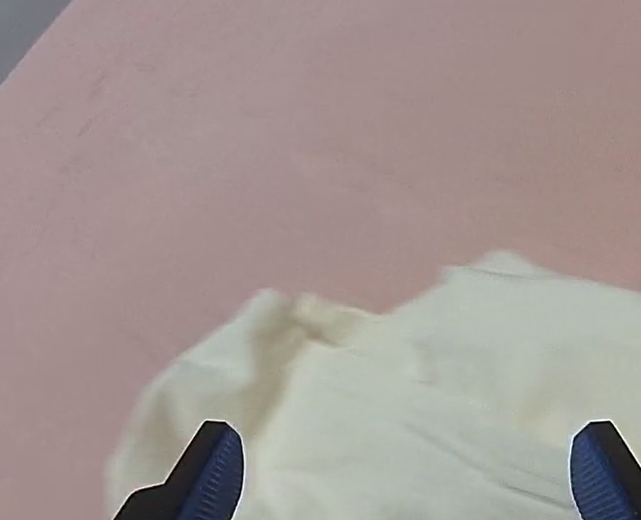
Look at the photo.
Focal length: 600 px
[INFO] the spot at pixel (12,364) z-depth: 42.3 cm
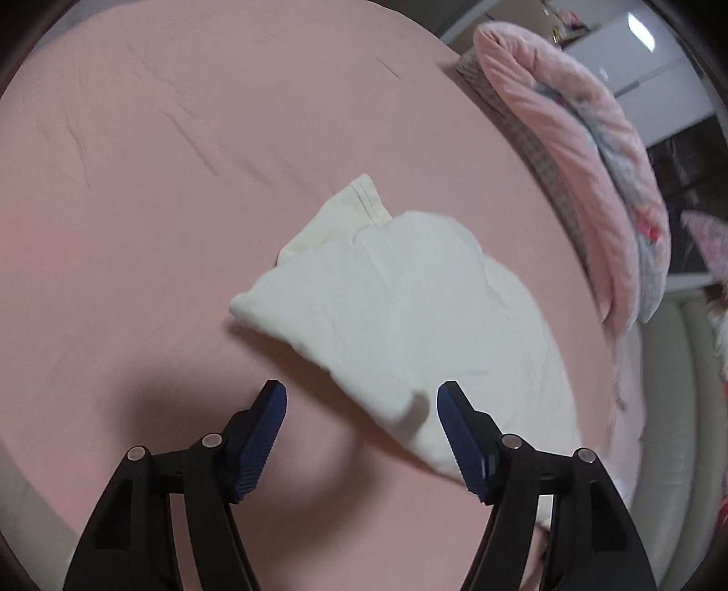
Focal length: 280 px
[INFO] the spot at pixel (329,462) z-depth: 12.4 cm
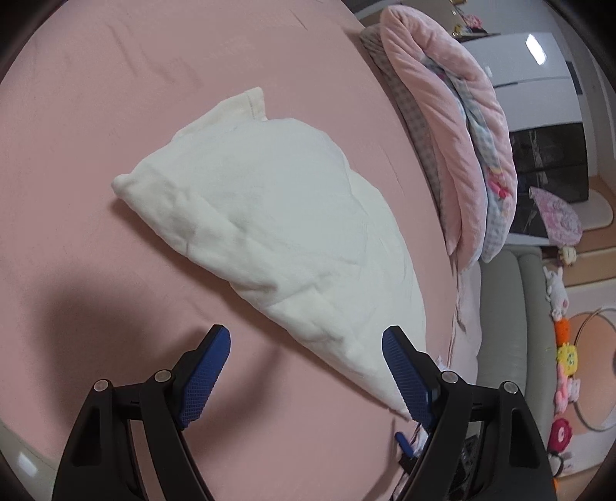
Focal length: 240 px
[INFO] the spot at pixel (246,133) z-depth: 11.9 cm
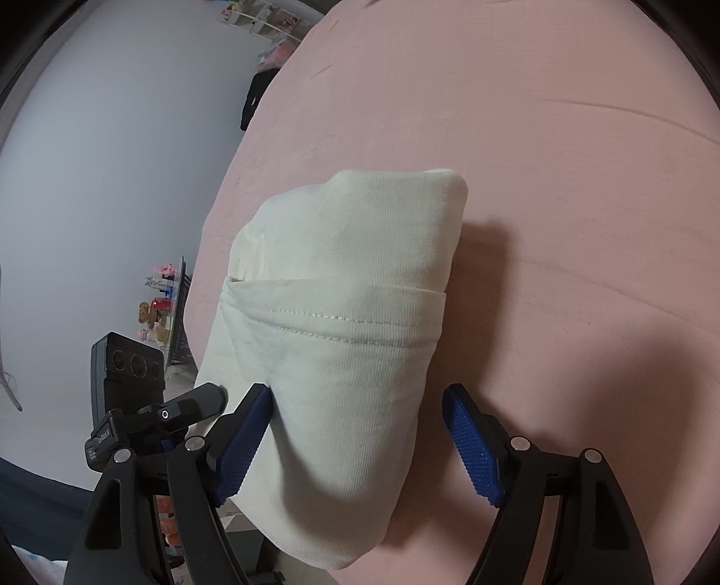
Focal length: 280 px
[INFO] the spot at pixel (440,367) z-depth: 12.7 cm
